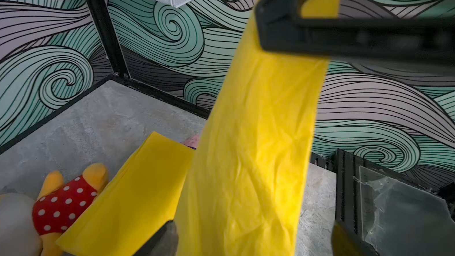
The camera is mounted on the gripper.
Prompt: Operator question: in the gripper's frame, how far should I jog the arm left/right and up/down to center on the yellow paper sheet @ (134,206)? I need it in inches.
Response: 7.6 in left, 6.9 in down

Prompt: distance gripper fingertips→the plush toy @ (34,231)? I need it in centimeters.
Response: 39.9 cm

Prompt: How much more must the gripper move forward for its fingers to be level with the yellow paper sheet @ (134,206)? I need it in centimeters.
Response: 16.3 cm

